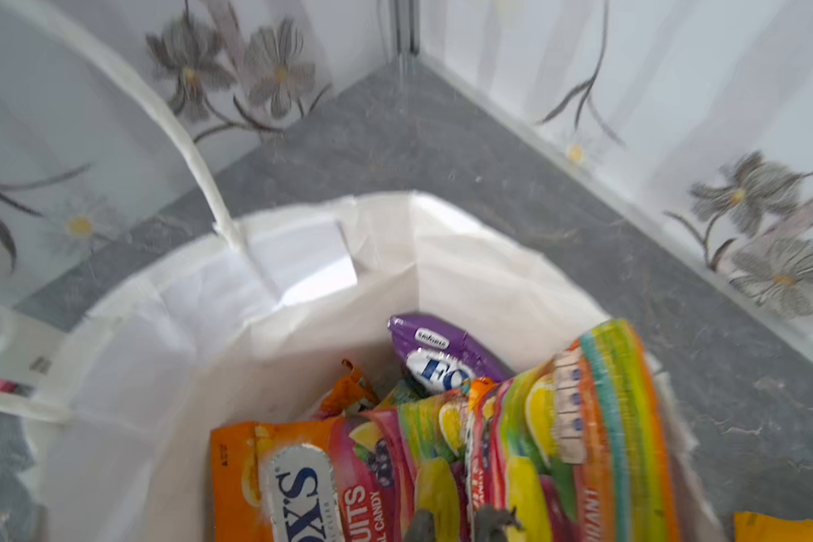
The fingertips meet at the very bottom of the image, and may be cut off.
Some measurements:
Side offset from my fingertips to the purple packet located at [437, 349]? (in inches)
Left 0.3 inches.
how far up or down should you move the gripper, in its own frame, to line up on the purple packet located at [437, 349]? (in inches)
Down 1.8 inches.
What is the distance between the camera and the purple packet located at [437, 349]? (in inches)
About 9.9 inches.
